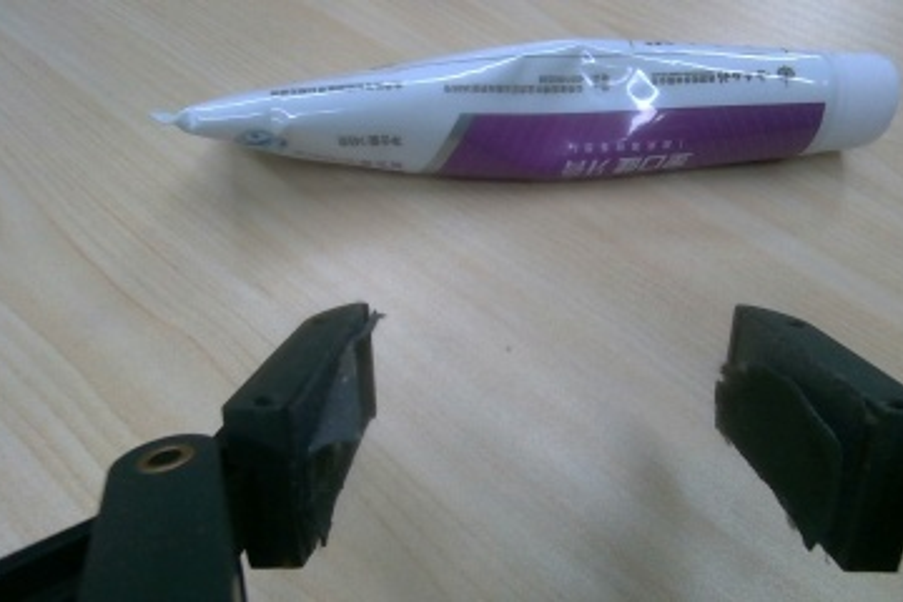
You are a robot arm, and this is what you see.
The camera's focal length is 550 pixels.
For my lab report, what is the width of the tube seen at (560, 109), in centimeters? The tube seen at (560, 109): about 3.4 cm.
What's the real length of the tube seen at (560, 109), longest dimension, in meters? Probably 0.184 m.
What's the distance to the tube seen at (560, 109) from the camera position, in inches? It's about 5.6 in away.
